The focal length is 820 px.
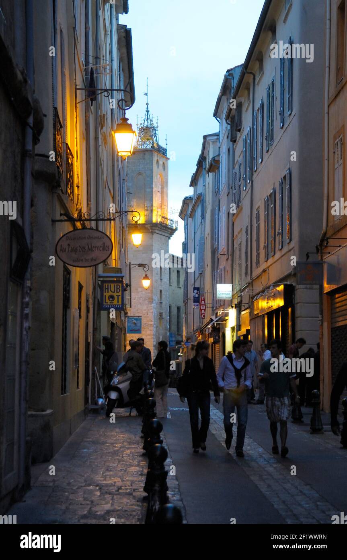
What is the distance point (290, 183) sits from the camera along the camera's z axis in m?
22.6

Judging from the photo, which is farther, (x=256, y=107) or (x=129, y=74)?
(x=129, y=74)

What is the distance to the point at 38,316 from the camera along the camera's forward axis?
11.2 meters

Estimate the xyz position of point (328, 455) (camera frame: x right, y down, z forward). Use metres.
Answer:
(2.22, 2.51, 11.74)

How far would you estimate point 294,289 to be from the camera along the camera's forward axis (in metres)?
22.0

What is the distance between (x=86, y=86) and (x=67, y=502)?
487 inches

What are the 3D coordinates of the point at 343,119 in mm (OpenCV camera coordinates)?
(3580, -3372, 17344)

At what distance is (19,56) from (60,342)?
210 inches

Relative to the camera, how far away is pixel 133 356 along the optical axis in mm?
18703

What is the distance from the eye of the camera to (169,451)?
12469 mm

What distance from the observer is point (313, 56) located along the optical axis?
21625 mm

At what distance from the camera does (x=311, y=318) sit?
21328mm

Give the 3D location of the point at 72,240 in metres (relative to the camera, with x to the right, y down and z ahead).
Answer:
(-1.38, -0.54, 11.26)

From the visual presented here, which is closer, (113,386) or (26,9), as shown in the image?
(26,9)

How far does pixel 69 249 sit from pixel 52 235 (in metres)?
0.58

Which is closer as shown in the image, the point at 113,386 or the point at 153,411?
the point at 153,411

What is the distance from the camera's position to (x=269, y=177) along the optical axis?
2662 cm

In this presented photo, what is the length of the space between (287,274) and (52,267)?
39.6ft

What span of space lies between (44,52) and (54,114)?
3.20ft

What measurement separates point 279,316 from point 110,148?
10719 millimetres

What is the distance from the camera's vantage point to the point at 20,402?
8289mm
